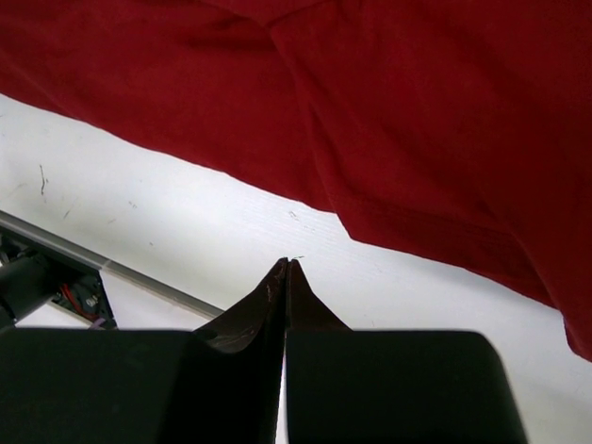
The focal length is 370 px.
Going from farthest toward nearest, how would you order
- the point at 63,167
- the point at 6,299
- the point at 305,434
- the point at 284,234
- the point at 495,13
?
the point at 6,299
the point at 63,167
the point at 284,234
the point at 495,13
the point at 305,434

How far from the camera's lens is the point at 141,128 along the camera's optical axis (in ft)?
0.85

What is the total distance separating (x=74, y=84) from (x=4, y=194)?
0.24 metres

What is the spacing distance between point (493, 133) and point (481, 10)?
4.8 centimetres

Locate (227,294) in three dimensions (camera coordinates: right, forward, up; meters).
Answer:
(-0.060, 0.329, -0.064)

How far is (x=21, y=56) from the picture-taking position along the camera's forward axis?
0.28 meters

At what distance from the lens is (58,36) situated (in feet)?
0.83

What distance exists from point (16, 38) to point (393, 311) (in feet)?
1.11

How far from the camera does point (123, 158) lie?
0.988ft

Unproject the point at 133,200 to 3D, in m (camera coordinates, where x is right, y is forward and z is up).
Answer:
(-0.141, 0.322, 0.019)

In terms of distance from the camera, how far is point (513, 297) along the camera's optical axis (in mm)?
210

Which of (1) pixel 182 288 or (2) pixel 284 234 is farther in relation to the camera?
(1) pixel 182 288

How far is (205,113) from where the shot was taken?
0.759 ft

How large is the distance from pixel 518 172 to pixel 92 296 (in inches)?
17.42

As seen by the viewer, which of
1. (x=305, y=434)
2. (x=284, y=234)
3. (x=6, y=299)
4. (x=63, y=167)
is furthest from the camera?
(x=6, y=299)

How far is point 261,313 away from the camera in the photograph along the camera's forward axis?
9.1cm

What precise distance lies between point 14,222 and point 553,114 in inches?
20.76

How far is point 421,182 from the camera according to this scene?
174mm

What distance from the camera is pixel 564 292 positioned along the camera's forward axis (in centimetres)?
16.0

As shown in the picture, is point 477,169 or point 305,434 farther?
point 477,169

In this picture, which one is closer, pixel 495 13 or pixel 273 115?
pixel 495 13

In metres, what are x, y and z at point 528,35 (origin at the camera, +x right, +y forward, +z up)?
(0.091, 0.141, 0.073)

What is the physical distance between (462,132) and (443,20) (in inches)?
1.79
